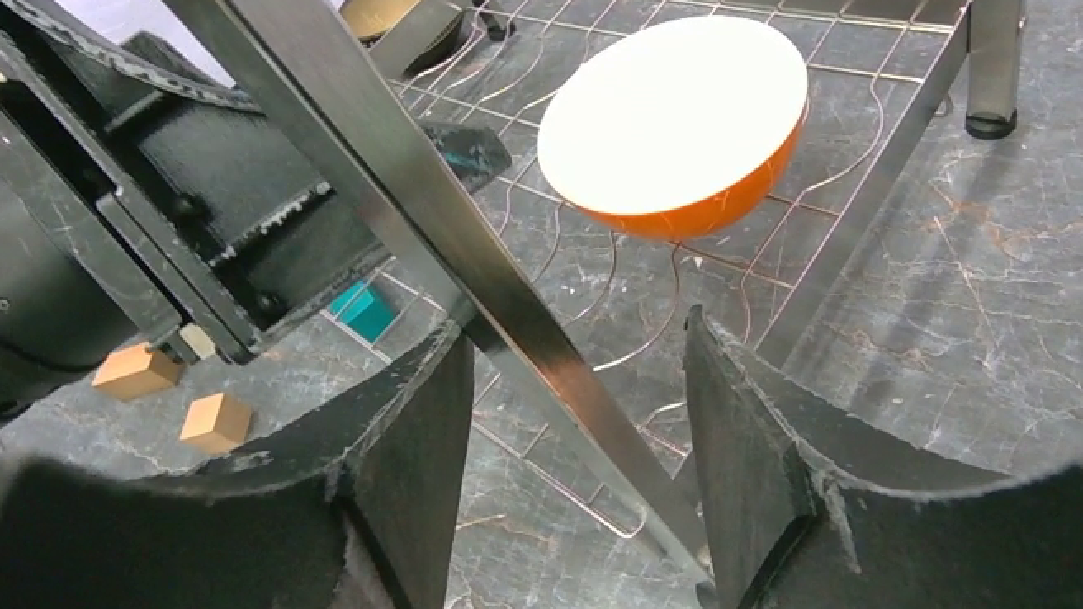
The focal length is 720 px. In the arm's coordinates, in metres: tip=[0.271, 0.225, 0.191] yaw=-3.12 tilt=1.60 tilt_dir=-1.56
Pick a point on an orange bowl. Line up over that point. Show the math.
Orange bowl: at (676, 114)
Spot straight below the gripper: (752, 572)
Error right in the image ≈ 0.012 m, ignoring height (the point only appears left of the landing spot because of the viewpoint)
Error up in the image ≈ 0.154 m
Image right, in the arm's axes = (cos(yaw), sin(yaw)) = (cos(-3.12), sin(-3.12)) = (-1.000, -0.022)
Image up, in the arm's axes = (-sin(yaw), cos(yaw)) = (0.022, -1.000)
Move = error right · image right + error up · image up = 0.012 · (-1.000, -0.022) + 0.154 · (0.022, -1.000) = (-0.009, -0.154) m
New position = tip + move = (0.271, 0.225) + (-0.009, -0.154) = (0.262, 0.071) m
Distance to move = √((-0.009)² + (-0.154)²) = 0.154 m
Already lined up (within 0.02 m)? 0.154 ≥ 0.02, so no
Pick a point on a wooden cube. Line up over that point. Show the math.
Wooden cube: at (218, 415)
Spot straight below the gripper: (752, 572)
Error right in the image ≈ -0.291 m
Error up in the image ≈ 0.111 m
Image right, in the arm's axes = (cos(yaw), sin(yaw)) = (cos(-3.12), sin(-3.12)) = (-1.000, -0.022)
Image up, in the arm's axes = (-sin(yaw), cos(yaw)) = (0.022, -1.000)
Move = error right · image right + error up · image up = -0.291 · (-1.000, -0.022) + 0.111 · (0.022, -1.000) = (0.293, -0.105) m
New position = tip + move = (0.271, 0.225) + (0.293, -0.105) = (0.564, 0.120) m
Distance to move = √(0.293² + (-0.105)²) = 0.311 m
Already lined up (within 0.02 m)? 0.311 ≥ 0.02, so no
